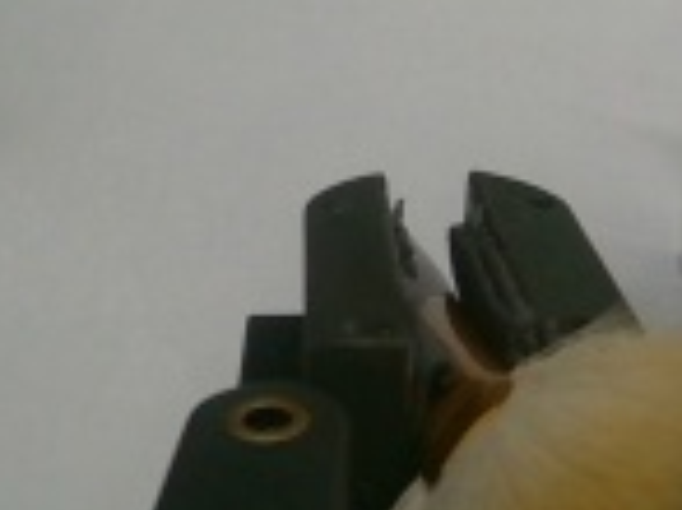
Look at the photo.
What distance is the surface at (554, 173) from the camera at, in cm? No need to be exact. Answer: Roughly 32 centimeters.
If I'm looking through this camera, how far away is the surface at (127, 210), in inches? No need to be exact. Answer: Maybe 13 inches.
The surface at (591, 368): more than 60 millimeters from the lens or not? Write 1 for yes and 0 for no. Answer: 1
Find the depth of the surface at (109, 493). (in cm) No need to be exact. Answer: It's roughly 27 centimeters from the lens.
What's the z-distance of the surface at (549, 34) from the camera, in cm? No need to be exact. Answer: 36 centimeters from the camera.
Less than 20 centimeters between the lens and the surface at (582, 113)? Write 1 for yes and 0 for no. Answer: 0
